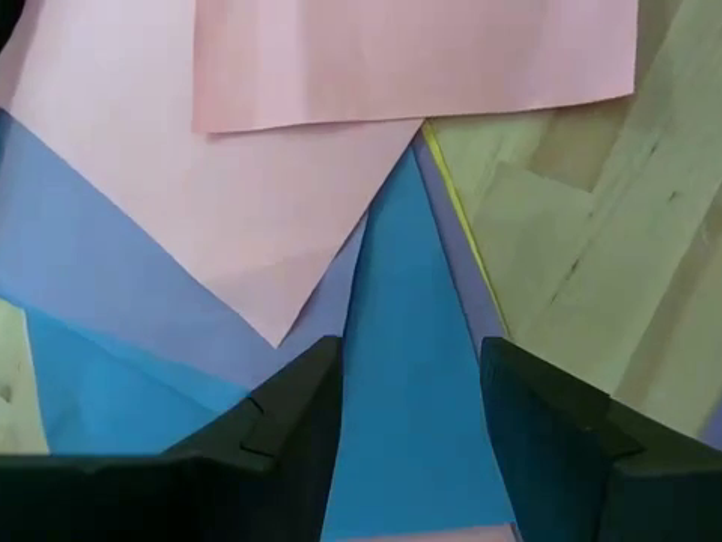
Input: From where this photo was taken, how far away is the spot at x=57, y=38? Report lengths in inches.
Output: Depth: 13.3 inches.
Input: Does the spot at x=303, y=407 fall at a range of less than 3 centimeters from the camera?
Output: No
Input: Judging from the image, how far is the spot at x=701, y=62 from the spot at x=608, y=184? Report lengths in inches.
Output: Just about 2.4 inches.
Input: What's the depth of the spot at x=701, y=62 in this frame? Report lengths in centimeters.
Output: 20.1 centimeters.
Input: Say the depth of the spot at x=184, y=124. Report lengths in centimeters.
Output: I'd say 29.8 centimeters.
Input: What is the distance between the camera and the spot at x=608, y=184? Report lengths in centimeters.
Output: Estimated at 21.4 centimeters.
